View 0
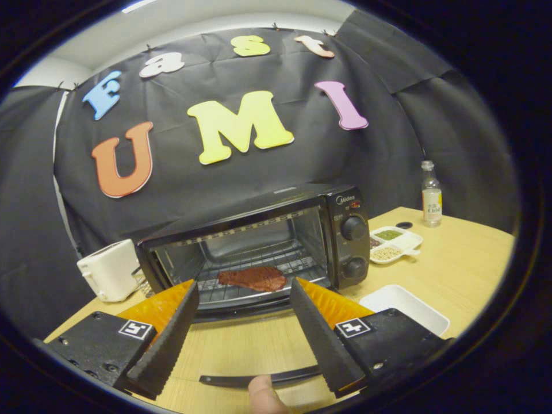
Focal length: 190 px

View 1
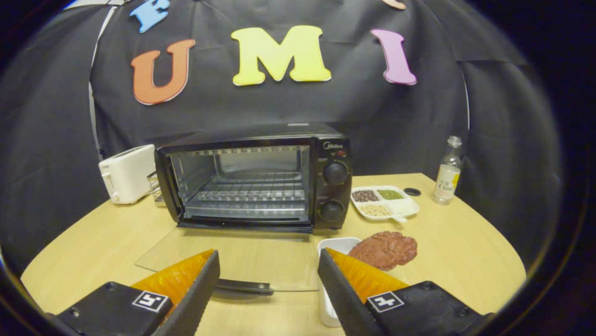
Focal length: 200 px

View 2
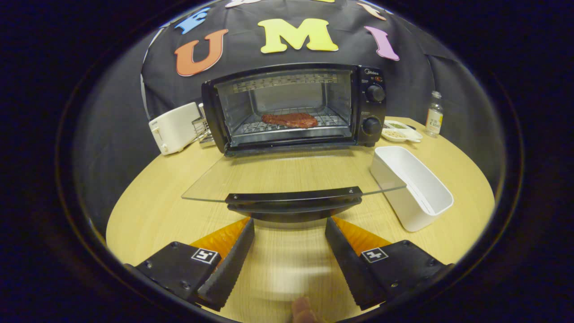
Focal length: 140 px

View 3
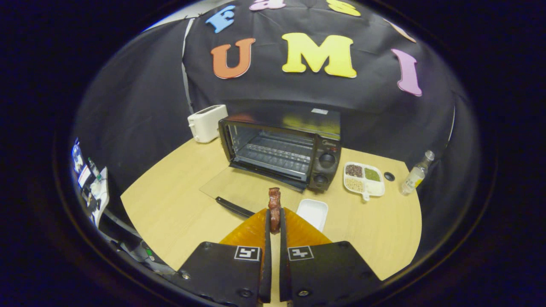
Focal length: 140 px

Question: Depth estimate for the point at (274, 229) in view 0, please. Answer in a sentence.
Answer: Along the camera's viewing axis, the point at (274, 229) in view 0 is 452 mm out.

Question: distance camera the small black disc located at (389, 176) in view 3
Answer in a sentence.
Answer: The camera sees the small black disc located at (389, 176) in view 3 at a depth of 386 mm.

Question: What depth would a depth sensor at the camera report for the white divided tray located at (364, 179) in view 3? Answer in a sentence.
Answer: The distance from the camera to the white divided tray located at (364, 179) in view 3 comes out to 383 mm.

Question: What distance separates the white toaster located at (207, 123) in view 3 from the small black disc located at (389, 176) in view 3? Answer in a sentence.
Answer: The Euclidean distance from the white toaster located at (207, 123) in view 3 to the small black disc located at (389, 176) in view 3 measures 829 mm.

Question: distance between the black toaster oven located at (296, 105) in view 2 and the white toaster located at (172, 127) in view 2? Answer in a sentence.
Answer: Between the black toaster oven located at (296, 105) in view 2 and the white toaster located at (172, 127) in view 2, the distance is 417 mm.

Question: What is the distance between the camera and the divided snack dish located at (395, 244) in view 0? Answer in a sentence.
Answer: The z-distance from the camera to the divided snack dish located at (395, 244) in view 0 is 350 mm.

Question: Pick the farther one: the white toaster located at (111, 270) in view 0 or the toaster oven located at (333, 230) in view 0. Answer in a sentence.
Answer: Looking at the white toaster located at (111, 270) in view 0 and the toaster oven located at (333, 230) in view 0, the one further back is the white toaster.

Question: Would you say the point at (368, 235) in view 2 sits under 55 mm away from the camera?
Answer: Nope.

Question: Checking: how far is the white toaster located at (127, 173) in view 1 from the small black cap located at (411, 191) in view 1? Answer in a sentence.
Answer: The real-world distance between the white toaster located at (127, 173) in view 1 and the small black cap located at (411, 191) in view 1 is approximately 825 mm.

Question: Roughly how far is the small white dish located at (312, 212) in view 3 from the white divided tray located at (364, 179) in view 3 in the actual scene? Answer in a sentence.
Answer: Between the small white dish located at (312, 212) in view 3 and the white divided tray located at (364, 179) in view 3, the distance is 234 mm.

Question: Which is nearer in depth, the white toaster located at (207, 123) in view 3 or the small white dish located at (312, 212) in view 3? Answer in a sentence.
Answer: The nearer to the camera, of the white toaster located at (207, 123) in view 3 and the small white dish located at (312, 212) in view 3, is the small white dish.

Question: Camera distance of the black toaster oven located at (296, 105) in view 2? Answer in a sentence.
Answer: The black toaster oven located at (296, 105) in view 2 lies at roughly 411 mm from the camera.

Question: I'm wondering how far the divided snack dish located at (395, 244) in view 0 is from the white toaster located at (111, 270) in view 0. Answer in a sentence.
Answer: The distance from the white toaster located at (111, 270) in view 0 to the divided snack dish located at (395, 244) in view 0 is 701 mm.

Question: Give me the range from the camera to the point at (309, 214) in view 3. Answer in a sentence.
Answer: The point at (309, 214) in view 3 has a depth from the camera of 288 mm.

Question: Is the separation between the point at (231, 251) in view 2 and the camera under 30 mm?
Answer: Nope.

